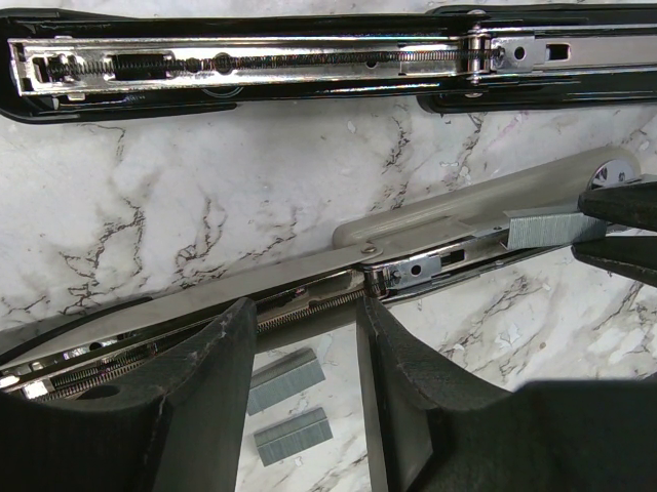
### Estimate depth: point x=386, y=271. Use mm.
Close to 159 mm.

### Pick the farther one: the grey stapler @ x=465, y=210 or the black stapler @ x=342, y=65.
The grey stapler, I'd say.

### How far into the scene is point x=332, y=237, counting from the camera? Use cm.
The depth is 17.9 cm.

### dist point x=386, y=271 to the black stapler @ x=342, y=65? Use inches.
roughly 2.8 in

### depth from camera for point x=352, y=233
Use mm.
Point x=352, y=233 sits about 176 mm away.

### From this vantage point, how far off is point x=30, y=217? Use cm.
Approximately 14.4 cm.

